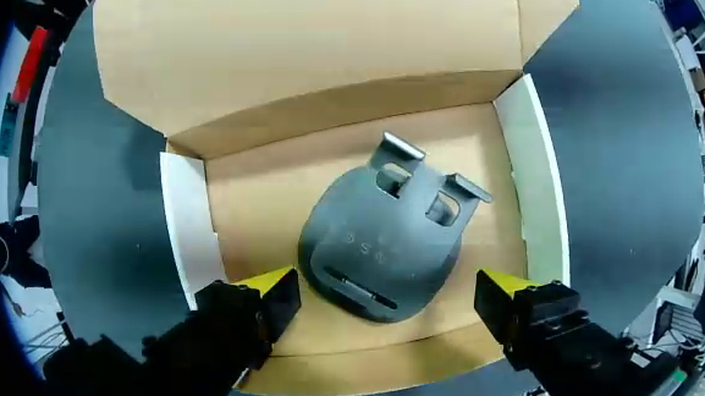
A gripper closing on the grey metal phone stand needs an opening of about 7.5 cm.
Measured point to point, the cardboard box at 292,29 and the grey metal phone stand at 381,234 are 9.7 cm apart.
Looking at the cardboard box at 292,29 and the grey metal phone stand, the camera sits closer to the cardboard box.
